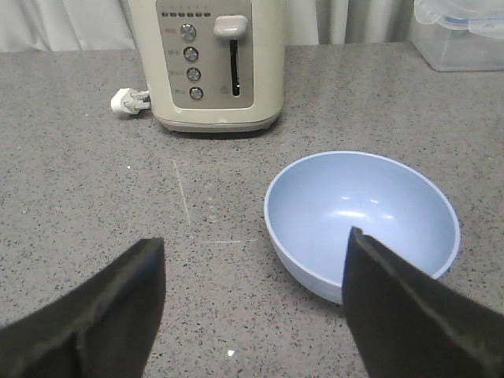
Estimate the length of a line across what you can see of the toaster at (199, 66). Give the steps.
True size: about 13.8 cm
Endpoints: (143, 66), (283, 66)
Size in the image = 283 - 143 = 140 px
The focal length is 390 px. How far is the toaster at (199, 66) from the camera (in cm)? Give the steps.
Depth = focal length * true size / size in the image = 390 * 13.8 / 140 = 38.4 cm
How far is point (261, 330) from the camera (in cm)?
26.9
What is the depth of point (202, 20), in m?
0.339
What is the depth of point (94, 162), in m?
0.408
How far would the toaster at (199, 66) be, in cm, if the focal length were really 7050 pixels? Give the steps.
Depth = focal length * true size / size in the image = 7050 * 13.8 / 140 = 694.9 cm
